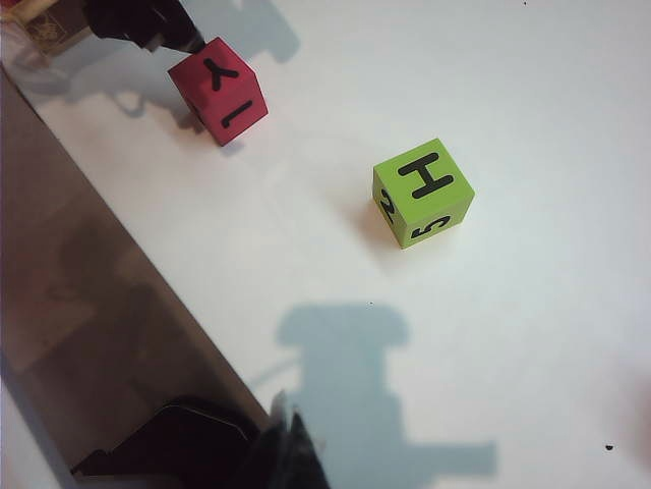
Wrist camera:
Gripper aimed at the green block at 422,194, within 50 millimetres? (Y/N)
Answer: N
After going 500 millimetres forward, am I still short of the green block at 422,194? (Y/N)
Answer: N
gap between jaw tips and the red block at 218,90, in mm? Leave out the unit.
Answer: 310
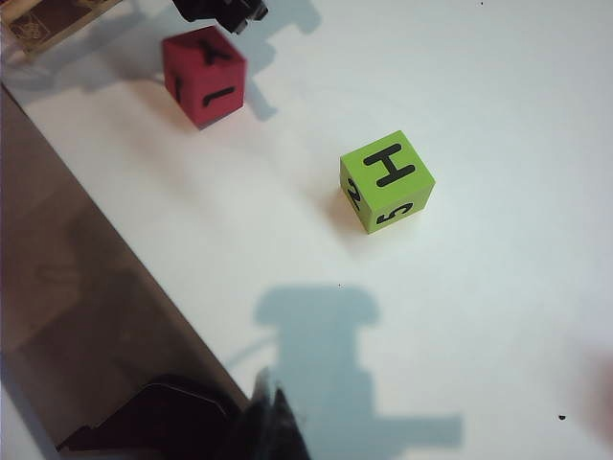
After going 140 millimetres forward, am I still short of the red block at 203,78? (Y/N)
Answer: Y
